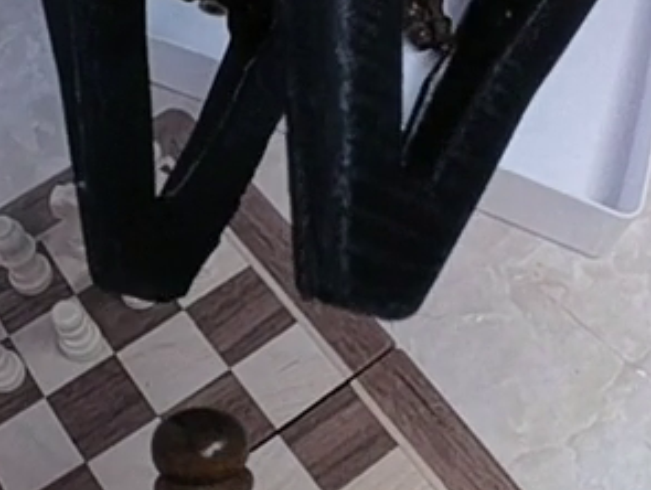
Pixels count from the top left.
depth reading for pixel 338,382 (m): 0.276
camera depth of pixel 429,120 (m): 0.091
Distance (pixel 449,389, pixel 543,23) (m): 0.230
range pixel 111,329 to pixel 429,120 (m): 0.217
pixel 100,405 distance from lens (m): 0.267
